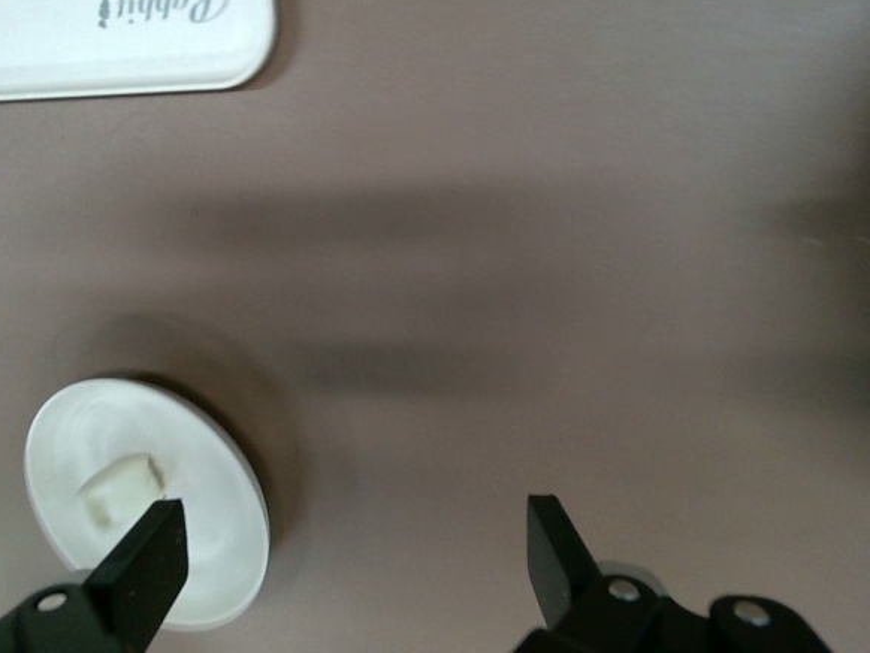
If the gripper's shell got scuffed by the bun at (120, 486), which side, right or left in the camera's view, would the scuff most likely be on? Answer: left
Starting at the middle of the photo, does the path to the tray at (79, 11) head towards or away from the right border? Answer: away from
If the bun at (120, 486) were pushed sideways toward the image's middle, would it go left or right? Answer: right
